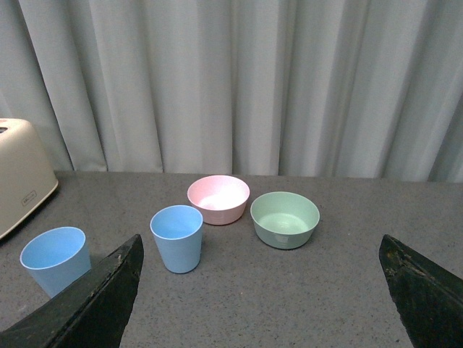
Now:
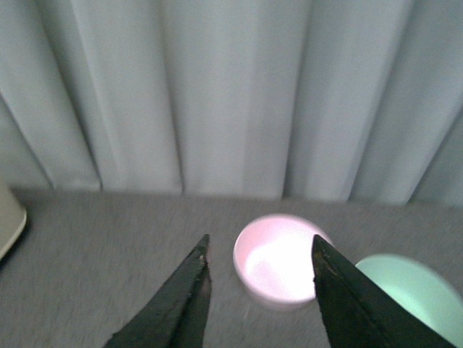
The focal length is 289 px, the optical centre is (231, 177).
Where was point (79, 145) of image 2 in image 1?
[94, 137]
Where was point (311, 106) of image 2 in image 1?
[242, 108]
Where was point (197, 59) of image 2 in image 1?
[168, 79]
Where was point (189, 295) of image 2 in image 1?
on the gripper
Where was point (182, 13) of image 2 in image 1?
[158, 54]
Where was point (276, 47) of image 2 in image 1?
[212, 71]
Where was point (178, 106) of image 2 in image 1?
[158, 110]
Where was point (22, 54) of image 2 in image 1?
[67, 78]
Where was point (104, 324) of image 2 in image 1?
[106, 233]
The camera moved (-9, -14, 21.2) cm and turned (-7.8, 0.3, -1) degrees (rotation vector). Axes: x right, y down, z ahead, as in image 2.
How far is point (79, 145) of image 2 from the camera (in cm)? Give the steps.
In image 1: (94, 137)
Lens distortion: small
Corrected for the turn = (94, 137) rotated by (7.8, -0.3, 1) degrees = (89, 93)
Shift in y = 93 - 145 = -52 px
Pixels from centre = 93 - 177 = -84 px
Depth = (focal length * move down - pixels from centre * move ahead) / shift = (289 * (-14) - (-84) * 21.2) / (-52) = (-4046 - (-1780.8)) / (-52) = -2265.2 / (-52) = 43.6 cm
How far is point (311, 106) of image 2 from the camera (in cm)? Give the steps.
In image 1: (242, 108)
Lens distortion: small
Corrected for the turn = (242, 108) rotated by (7.8, -0.3, 1) degrees = (243, 65)
Shift in x = 243 - 311 = -68 px
Pixels from centre = 243 - 231 = 12 px
Depth = (focal length * move right - pixels from centre * move ahead) / shift = (289 * (-9) - 12 * 21.2) / (-68) = (-2601 - 254.4) / (-68) = -2855.4 / (-68) = 42.0 cm
